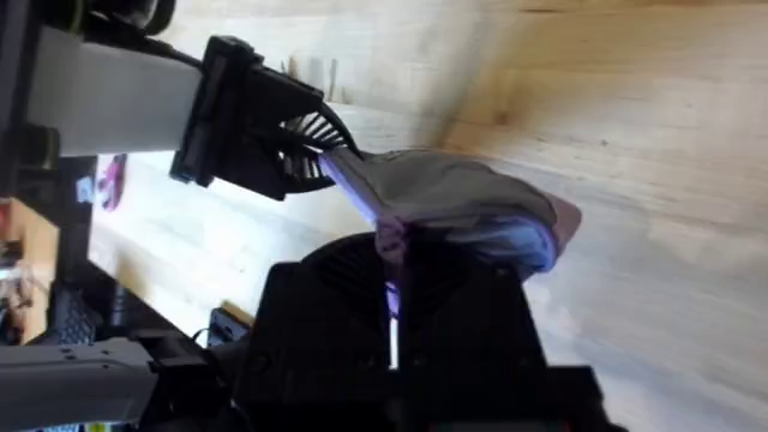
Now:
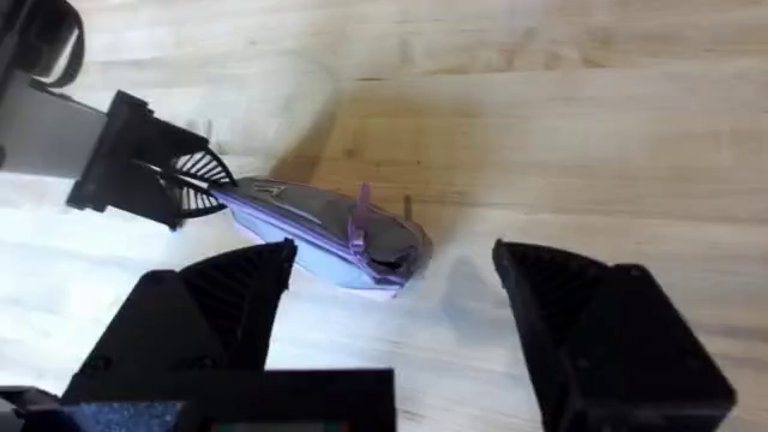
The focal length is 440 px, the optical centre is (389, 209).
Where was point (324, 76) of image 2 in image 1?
[475, 5]
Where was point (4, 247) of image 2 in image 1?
[156, 176]
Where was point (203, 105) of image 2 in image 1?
[326, 39]
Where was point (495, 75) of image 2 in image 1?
[758, 6]
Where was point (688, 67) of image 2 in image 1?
out of view
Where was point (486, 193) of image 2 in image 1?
[706, 200]
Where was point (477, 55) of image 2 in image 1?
out of view
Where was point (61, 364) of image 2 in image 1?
[202, 295]
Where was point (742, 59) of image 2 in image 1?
out of view
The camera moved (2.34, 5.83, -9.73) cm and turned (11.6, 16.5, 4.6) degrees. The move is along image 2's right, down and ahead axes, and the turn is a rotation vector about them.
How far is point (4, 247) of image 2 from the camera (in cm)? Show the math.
Match in image 1: (156, 176)
Lens distortion: small
With the camera's turn undone = (156, 176) rotated by (-11.6, -16.5, -4.6) degrees = (-45, 299)
Shift in y = 299 - 247 = 52 px
Pixels from centre = 299 - 209 = 90 px
Depth = (focal length · move down - pixels from centre · move ahead) / shift = (440 · 5.83 - 90 · (-9.73)) / 52 = (2565.2 - (-875.7)) / 52 = 3440.9 / 52 = 66.2 cm
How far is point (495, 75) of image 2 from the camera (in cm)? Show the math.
Match in image 1: (758, 6)
Lens distortion: small
With the camera's turn undone = (758, 6) rotated by (-11.6, -16.5, -4.6) degrees = (555, 111)
Shift in x = 555 - 495 = 60 px
Pixels from centre = 555 - 389 = 166 px
Depth = (focal length · move right - pixels from centre · move ahead) / shift = (440 · 2.34 - 166 · (-9.73)) / 60 = (1029.6 - (-1615.18)) / 60 = 2644.78 / 60 = 44.1 cm
